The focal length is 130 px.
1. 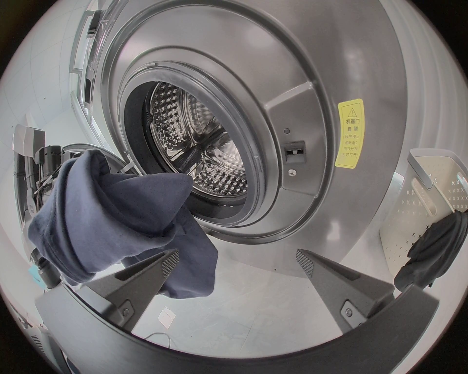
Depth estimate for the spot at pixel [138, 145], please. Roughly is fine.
10in
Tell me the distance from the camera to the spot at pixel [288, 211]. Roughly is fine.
6in
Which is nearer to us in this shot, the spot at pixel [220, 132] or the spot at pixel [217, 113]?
The spot at pixel [217, 113]
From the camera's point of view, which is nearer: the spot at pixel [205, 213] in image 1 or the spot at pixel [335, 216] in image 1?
The spot at pixel [335, 216] in image 1
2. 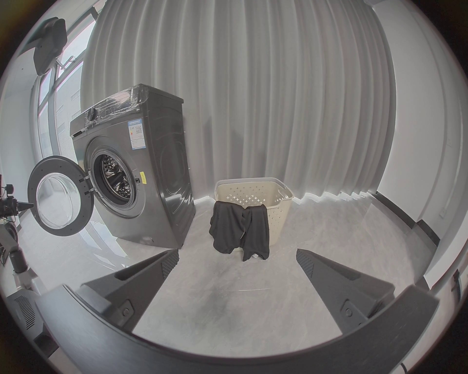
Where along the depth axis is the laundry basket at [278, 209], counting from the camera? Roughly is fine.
23in
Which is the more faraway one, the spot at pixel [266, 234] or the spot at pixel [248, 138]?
The spot at pixel [248, 138]
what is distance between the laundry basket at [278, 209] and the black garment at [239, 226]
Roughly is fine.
8in
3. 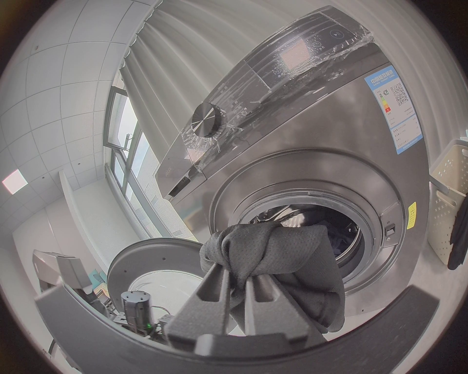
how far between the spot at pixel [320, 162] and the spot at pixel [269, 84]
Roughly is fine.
5in
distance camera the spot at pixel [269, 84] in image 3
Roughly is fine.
5in
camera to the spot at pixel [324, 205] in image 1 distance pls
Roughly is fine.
5in
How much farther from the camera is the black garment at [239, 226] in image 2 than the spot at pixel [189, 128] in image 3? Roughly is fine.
12in
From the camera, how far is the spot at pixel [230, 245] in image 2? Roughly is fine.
22in
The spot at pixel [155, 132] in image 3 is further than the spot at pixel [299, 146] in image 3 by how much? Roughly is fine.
34in
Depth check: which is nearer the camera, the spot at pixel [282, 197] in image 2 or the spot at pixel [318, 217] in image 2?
The spot at pixel [282, 197] in image 2
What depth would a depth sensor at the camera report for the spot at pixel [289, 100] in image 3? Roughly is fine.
5in
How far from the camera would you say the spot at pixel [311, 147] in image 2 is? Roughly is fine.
36in
